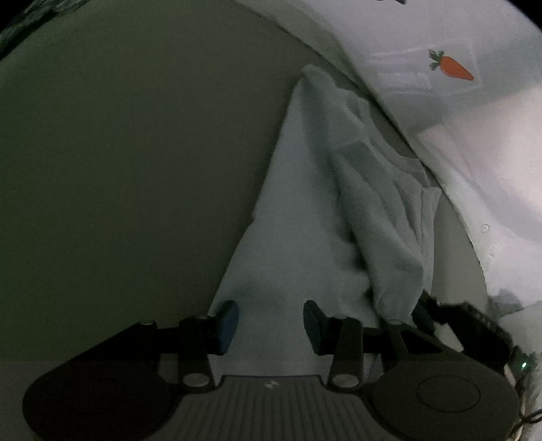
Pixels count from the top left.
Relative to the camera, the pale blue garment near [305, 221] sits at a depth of 18.0 cm.
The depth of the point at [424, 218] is 28.4 cm.
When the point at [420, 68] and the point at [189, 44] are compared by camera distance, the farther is the point at [420, 68].
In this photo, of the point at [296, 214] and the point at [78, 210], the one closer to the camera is the point at [78, 210].
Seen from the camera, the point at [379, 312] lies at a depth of 20.3 cm.
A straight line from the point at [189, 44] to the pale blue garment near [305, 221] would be 19.1 cm long.
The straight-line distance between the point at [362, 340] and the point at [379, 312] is 14.5 cm.
